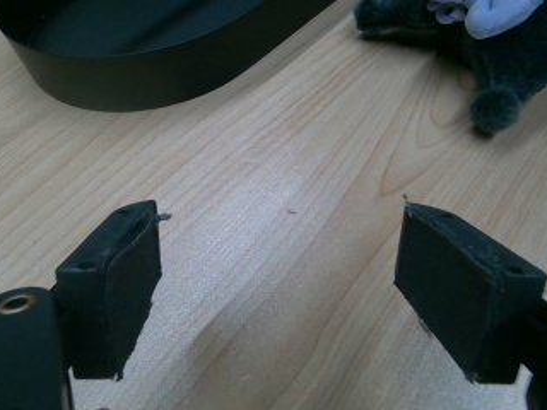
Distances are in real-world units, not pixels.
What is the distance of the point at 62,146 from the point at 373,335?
155 millimetres

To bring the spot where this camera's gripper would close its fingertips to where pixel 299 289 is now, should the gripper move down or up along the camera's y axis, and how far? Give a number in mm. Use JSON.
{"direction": "down", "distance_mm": 21}

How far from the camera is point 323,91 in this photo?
182mm

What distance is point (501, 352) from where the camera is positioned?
72mm

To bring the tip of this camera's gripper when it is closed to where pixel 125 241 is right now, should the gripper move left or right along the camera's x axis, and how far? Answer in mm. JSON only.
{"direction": "left", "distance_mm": 32}

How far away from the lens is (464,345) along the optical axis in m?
0.076

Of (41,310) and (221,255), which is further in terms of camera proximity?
(221,255)

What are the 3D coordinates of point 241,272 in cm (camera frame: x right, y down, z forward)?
(-1.1, 2.4, 13.1)

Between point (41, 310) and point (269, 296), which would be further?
point (269, 296)

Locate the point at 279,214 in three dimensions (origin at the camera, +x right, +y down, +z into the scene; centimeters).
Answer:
(0.2, 0.4, 14.4)

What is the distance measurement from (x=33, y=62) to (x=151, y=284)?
5.73 inches

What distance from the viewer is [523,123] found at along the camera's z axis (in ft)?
0.550

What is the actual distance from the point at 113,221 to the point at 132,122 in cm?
10.6

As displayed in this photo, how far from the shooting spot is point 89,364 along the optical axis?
6.8 cm

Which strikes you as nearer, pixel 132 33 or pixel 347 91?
pixel 347 91

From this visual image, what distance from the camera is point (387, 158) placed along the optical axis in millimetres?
159

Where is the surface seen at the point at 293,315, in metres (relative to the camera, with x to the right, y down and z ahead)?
(0.006, 0.036, 0.123)

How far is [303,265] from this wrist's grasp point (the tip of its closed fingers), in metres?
0.025

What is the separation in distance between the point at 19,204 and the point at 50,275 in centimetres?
4.1

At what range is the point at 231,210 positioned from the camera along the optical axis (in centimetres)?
14.5

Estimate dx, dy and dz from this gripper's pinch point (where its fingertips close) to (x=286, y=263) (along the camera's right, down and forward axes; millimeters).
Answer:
(4, 13, 19)

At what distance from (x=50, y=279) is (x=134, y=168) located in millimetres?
56

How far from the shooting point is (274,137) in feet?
0.546

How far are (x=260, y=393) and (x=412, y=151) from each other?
0.112 meters

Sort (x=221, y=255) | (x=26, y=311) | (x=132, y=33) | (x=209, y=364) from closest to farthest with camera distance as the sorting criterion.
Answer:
(x=26, y=311)
(x=209, y=364)
(x=221, y=255)
(x=132, y=33)

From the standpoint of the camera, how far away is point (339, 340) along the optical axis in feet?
0.389

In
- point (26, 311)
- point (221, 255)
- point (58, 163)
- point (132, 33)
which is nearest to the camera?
point (26, 311)
